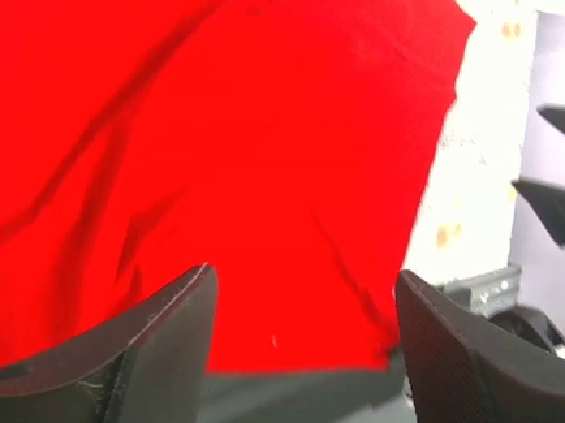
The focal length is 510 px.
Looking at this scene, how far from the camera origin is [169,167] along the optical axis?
0.345 metres

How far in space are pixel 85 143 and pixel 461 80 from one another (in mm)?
468

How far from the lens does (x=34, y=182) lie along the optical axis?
0.288 m

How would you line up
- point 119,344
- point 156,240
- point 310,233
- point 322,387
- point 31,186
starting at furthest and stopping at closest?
1. point 322,387
2. point 310,233
3. point 156,240
4. point 31,186
5. point 119,344

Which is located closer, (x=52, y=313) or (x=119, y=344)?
(x=119, y=344)

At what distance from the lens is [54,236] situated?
0.299 meters

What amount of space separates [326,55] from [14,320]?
30.5 cm

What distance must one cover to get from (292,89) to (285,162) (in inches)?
2.32

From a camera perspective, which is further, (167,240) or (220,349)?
(220,349)

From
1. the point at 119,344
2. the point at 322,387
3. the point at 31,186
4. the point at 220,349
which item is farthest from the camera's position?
the point at 322,387

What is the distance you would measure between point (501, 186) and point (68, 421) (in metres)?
0.770

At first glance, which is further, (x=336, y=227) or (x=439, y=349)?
(x=336, y=227)

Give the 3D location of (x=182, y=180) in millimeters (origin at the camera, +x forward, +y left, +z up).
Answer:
(355, 68, 21)

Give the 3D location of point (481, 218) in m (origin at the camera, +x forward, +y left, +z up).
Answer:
(0.706, -0.280, -0.009)

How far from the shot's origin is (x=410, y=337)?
0.122 m

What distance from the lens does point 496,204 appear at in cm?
73.7

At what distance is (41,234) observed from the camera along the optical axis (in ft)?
0.966

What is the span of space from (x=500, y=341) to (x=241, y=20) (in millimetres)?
330

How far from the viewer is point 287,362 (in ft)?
1.512

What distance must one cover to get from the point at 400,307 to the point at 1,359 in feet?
0.812

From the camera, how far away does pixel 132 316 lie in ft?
0.340

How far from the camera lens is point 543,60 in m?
0.792

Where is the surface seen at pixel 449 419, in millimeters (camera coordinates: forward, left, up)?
(88, -30, -37)
